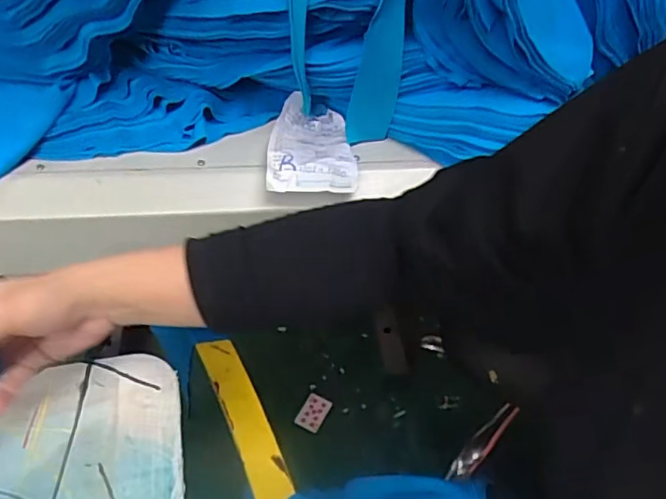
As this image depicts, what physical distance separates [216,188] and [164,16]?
0.490ft

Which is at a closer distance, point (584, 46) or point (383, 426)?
point (584, 46)

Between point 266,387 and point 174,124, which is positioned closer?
point 174,124

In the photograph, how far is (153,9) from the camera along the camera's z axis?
0.465 metres

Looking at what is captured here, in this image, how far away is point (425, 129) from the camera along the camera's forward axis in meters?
0.507

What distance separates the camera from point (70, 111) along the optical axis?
50.1 centimetres

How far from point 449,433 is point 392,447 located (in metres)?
0.142

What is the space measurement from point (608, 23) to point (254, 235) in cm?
33.2

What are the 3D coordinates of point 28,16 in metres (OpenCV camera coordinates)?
(-0.254, -0.194, 0.466)

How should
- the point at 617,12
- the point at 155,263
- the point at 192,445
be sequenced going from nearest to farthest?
1. the point at 155,263
2. the point at 617,12
3. the point at 192,445

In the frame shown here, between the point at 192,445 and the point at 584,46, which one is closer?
the point at 584,46

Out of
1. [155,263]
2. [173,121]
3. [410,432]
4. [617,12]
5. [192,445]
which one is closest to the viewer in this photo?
[155,263]

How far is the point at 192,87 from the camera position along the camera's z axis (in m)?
0.530

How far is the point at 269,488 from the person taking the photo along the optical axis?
0.592m

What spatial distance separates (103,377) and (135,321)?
0.332 feet

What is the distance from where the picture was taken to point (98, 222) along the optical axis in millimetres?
489

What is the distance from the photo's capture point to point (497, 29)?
0.435m

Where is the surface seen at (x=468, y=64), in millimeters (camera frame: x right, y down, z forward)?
(112, -153, 479)

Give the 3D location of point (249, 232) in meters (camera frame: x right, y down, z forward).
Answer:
(-0.065, -0.013, 0.444)

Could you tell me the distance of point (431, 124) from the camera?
1.650ft

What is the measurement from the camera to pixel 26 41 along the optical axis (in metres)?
0.475

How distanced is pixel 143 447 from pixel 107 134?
0.269 meters

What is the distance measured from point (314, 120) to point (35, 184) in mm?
255
